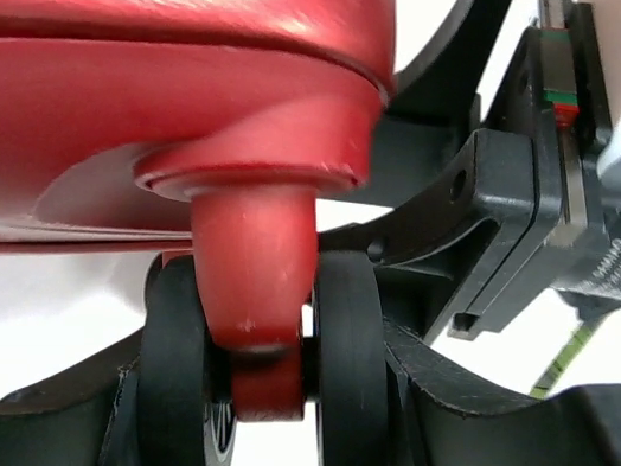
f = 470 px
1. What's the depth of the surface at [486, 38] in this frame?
0.146 m
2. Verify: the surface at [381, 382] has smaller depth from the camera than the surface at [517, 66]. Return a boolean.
True
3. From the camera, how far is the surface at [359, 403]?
0.089 m
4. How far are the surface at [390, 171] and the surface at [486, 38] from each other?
0.062 m
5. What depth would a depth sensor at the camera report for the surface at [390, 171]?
0.193 m
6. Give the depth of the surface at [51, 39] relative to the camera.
0.064 m
